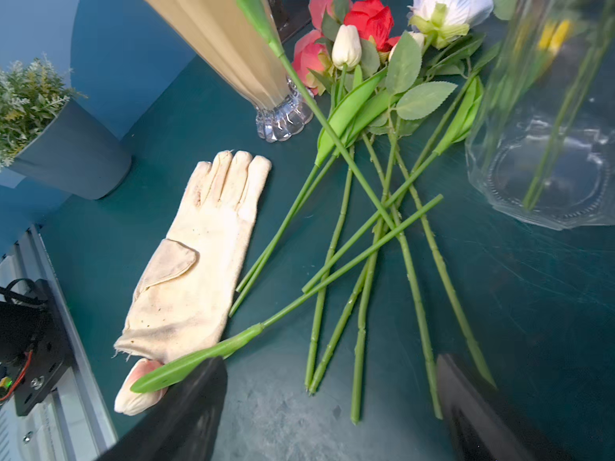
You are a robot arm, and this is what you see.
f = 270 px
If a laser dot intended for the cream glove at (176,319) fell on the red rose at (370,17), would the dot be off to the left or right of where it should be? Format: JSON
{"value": "right"}

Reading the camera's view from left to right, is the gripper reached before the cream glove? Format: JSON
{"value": "no"}

